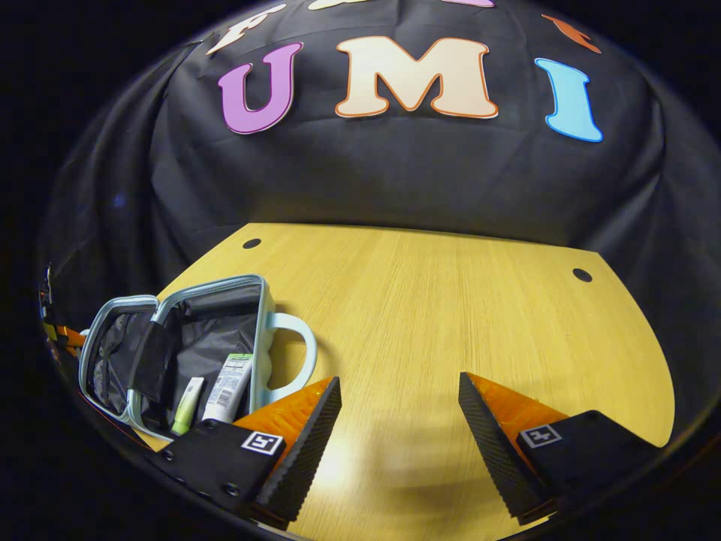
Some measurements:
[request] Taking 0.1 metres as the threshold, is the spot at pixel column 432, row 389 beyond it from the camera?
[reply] yes
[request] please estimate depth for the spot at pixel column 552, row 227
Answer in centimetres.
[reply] 49.0 centimetres
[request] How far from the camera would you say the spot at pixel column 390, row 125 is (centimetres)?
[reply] 44.6 centimetres
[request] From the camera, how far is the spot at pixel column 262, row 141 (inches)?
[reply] 20.3 inches
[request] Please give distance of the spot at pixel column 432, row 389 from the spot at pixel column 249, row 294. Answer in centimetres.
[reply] 32.0 centimetres
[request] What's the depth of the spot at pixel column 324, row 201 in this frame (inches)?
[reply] 23.9 inches
